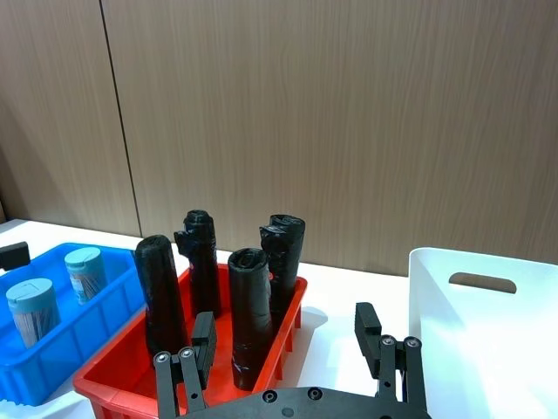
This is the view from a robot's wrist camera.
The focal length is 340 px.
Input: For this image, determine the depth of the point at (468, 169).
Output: ~50.7 centimeters.
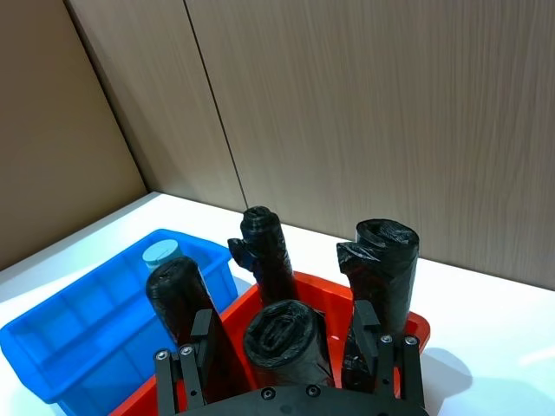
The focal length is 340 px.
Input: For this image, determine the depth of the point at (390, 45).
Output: ~34.9 centimeters.
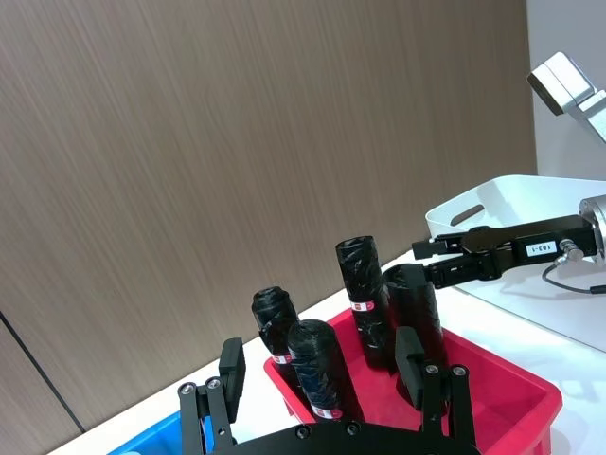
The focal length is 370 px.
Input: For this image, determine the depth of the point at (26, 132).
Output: ~42.8 centimeters.
